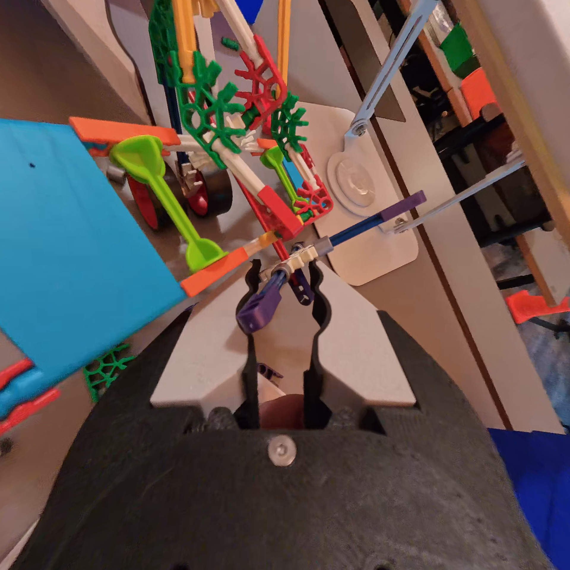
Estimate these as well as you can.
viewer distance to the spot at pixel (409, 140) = 41.0 cm
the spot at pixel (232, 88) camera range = 8.5 cm
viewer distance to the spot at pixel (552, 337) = 290.7 cm
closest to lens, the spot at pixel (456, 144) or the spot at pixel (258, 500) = The spot at pixel (258, 500)
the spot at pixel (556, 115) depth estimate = 12.4 cm
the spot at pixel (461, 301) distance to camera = 35.7 cm
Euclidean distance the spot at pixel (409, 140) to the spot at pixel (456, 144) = 91.7 cm
